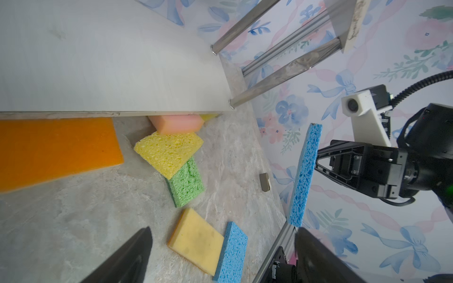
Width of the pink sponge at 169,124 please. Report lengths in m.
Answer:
0.033
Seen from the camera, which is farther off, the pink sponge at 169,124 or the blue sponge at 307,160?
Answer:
pink sponge
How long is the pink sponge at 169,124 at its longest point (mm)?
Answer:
105
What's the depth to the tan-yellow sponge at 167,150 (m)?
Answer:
0.282
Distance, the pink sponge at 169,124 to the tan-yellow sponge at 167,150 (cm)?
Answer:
4.5
